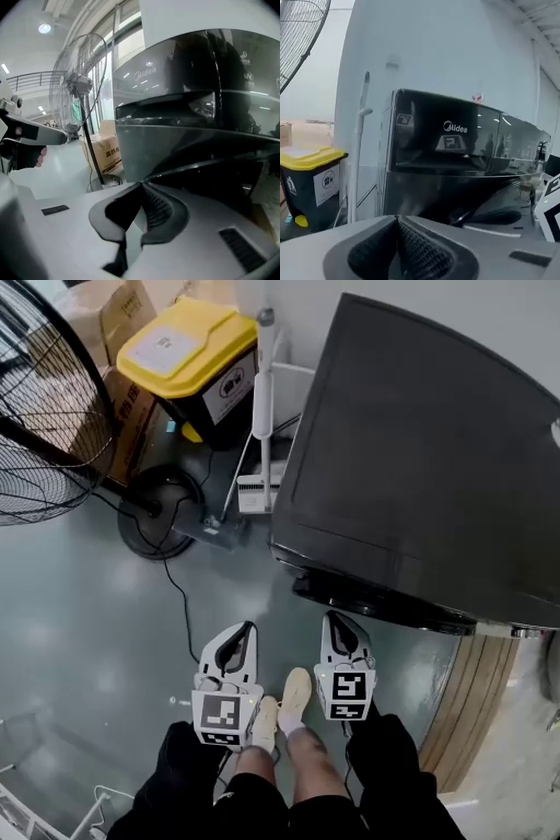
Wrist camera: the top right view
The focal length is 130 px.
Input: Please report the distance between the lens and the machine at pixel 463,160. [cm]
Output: It's 23.6 centimeters away.
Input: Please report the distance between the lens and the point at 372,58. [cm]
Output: It's 82.2 centimeters away.
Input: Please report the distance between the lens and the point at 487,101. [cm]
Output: It's 113.7 centimeters away.
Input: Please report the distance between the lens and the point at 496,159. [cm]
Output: It's 25.9 centimeters away.
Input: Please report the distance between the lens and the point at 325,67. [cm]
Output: It's 94.4 centimeters away.
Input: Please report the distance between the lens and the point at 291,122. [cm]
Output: It's 89.4 centimeters away.
